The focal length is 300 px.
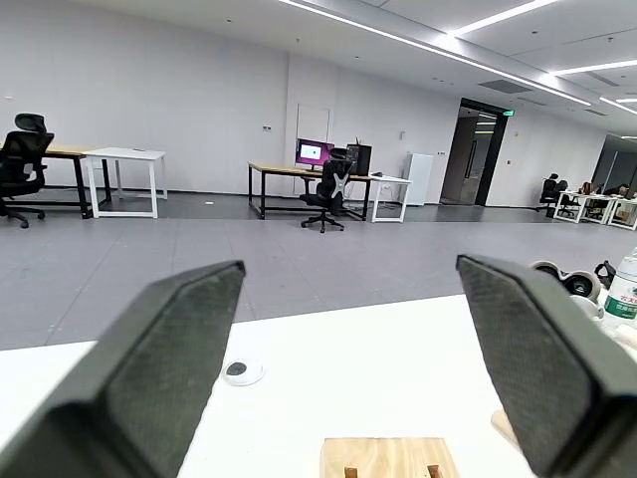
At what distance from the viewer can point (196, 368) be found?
0.233 ft

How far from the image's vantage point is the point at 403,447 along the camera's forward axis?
0.984 feet

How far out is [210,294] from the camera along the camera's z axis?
7.9cm

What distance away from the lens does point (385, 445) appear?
0.302 m

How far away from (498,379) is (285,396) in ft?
1.222

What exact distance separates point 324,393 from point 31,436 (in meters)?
0.406

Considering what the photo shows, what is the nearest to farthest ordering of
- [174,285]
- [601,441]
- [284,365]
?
1. [601,441]
2. [174,285]
3. [284,365]

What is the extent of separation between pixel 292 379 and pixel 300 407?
0.046 meters

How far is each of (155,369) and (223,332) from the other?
0.092ft

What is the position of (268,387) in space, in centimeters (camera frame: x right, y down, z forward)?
(-9.3, 18.1, 40.6)

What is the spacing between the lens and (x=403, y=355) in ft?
1.683

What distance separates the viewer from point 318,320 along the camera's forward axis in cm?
56.8

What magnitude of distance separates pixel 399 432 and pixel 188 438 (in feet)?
1.197

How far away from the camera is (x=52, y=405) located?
0.043 metres

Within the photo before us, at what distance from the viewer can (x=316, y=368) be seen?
1.478 feet

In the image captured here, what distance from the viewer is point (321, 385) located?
0.421 m

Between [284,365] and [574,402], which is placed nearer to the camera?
[574,402]

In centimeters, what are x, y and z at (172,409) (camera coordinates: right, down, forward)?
(-3.4, 3.2, 6.2)

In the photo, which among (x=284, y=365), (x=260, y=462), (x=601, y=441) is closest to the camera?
(x=601, y=441)

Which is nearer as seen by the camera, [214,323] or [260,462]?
[214,323]

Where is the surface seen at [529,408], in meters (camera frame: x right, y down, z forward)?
(0.041, 0.033, 0.064)

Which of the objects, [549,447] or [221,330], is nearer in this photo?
[549,447]

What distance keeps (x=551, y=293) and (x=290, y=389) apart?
401 mm
